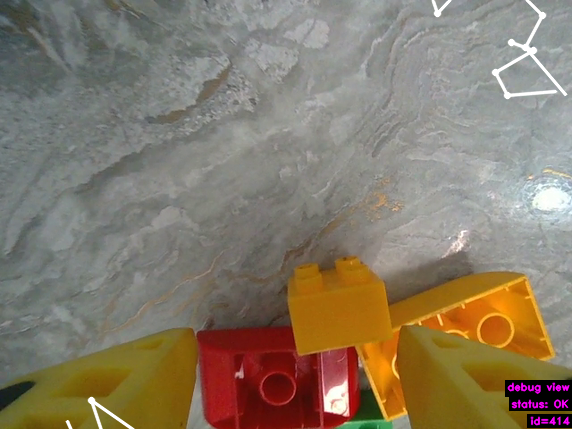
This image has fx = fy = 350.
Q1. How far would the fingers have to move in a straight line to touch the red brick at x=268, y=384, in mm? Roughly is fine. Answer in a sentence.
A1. The distance separating the red brick at x=268, y=384 from the fingertips is 45mm.

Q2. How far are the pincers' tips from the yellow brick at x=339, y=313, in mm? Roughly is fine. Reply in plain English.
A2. Straight-line range from the fingertips to the yellow brick at x=339, y=313: 25mm.

